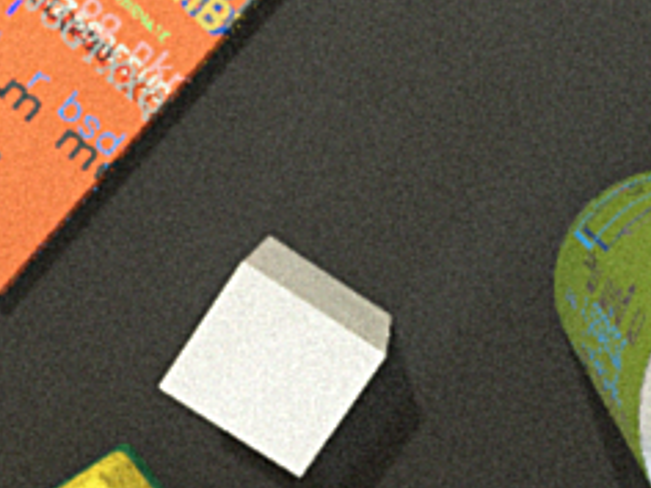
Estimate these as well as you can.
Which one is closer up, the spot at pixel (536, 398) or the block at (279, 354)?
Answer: The block at (279, 354)
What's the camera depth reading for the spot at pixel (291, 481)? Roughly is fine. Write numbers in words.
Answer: Thirty centimetres
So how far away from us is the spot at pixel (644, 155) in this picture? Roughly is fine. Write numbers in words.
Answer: Twenty-seven centimetres
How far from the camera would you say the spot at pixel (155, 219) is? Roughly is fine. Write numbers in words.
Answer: Twenty-nine centimetres
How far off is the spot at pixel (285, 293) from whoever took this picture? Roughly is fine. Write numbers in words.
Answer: Twenty-five centimetres
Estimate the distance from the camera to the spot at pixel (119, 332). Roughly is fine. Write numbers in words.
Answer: Thirty centimetres
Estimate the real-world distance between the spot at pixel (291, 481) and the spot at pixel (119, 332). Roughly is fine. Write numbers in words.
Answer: Seven centimetres
